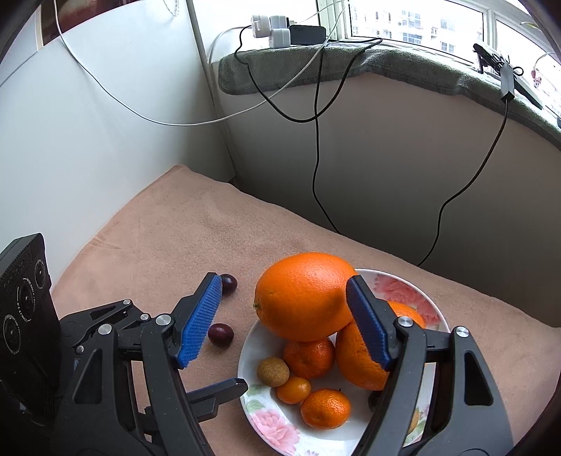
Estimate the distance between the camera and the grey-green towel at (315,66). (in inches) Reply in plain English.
9.7 inches, roughly.
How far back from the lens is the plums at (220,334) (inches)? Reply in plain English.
It's about 6.9 inches away.
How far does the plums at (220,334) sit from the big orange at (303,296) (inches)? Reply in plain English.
Around 4.2 inches.
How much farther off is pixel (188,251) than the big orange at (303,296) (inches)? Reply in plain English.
That's about 5.7 inches.
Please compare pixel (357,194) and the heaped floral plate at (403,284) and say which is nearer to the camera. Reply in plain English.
The heaped floral plate at (403,284) is nearer the lens.
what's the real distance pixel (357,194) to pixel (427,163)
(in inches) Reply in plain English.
Roughly 5.4 inches in a straight line.
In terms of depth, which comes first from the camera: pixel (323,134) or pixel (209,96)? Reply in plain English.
Pixel (323,134).
